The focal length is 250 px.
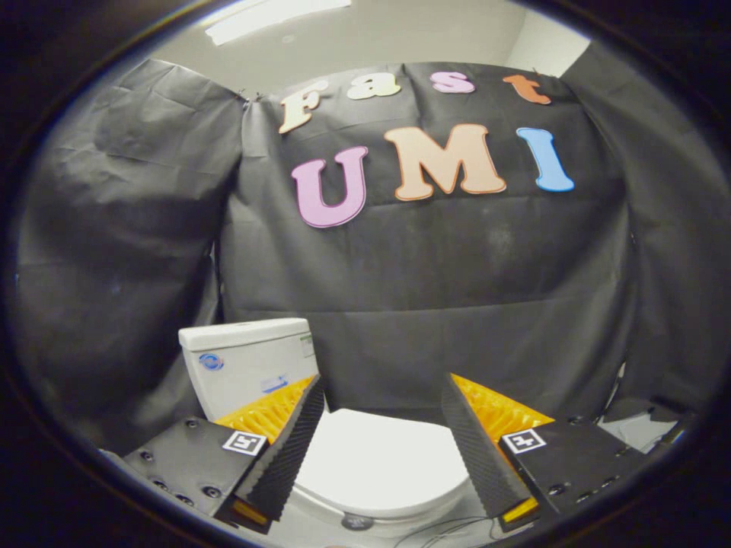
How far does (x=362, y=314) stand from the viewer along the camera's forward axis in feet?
2.437

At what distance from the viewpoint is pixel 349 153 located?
76.6 cm

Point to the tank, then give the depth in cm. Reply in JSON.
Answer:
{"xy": [247, 361], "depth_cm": 43.7}

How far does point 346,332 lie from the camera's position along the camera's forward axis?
75.2cm

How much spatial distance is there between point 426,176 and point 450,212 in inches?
5.83

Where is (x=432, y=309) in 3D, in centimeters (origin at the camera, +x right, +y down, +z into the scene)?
(19.0, 11.5, 68.3)

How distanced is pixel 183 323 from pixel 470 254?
94.9 centimetres

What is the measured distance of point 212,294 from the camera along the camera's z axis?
821 millimetres

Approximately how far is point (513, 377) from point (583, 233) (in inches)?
22.06

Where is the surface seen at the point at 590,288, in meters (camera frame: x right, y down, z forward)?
(0.685, 0.043, 0.533)

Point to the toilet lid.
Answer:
(382,464)

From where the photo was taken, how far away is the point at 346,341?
0.749m

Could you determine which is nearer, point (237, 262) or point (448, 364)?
point (448, 364)

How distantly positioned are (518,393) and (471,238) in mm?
574

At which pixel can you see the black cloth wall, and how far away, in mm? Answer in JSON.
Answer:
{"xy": [428, 289], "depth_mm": 690}

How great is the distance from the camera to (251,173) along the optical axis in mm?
910

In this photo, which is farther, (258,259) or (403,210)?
(258,259)

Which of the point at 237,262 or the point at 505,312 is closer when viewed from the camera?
the point at 505,312

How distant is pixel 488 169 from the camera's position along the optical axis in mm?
619

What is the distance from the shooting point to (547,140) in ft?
1.795
